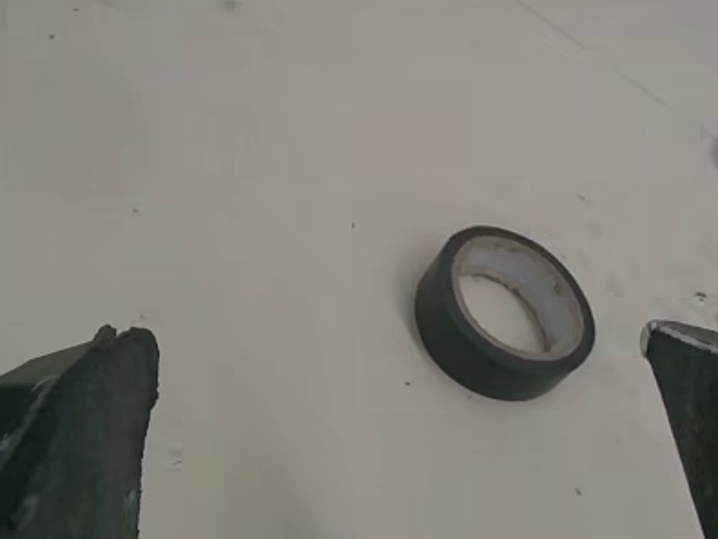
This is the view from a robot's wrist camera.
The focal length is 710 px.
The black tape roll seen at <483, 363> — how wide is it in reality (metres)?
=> 0.046 metres.
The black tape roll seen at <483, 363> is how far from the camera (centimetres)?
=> 18.1 centimetres.
